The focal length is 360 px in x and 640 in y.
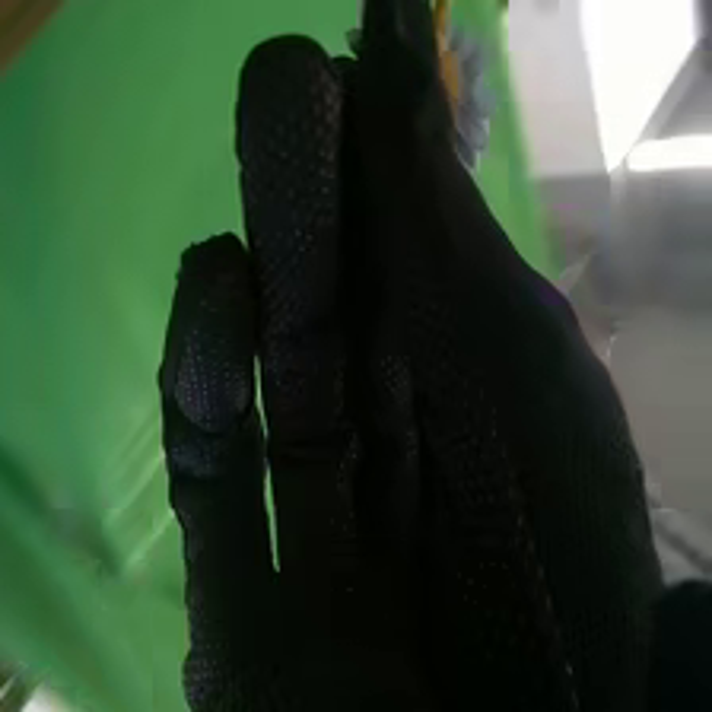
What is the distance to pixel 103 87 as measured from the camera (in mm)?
309

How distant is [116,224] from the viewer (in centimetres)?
32.7

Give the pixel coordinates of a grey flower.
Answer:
(472, 106)

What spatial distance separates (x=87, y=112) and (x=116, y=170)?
0.031 meters

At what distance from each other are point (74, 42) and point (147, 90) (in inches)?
2.09

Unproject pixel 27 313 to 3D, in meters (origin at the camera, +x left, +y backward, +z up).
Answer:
(0.283, -0.303, 0.019)

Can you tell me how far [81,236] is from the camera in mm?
315

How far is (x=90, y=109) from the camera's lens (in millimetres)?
307

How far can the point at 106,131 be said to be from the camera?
0.315 m

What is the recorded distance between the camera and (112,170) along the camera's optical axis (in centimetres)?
32.1

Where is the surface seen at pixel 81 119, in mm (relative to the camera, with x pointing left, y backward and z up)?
(238, -305, 113)

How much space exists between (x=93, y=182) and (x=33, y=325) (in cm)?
8.5

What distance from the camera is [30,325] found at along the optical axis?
12.01 inches

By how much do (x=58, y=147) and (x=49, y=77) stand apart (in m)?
0.030

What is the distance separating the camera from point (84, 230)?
1.036 ft
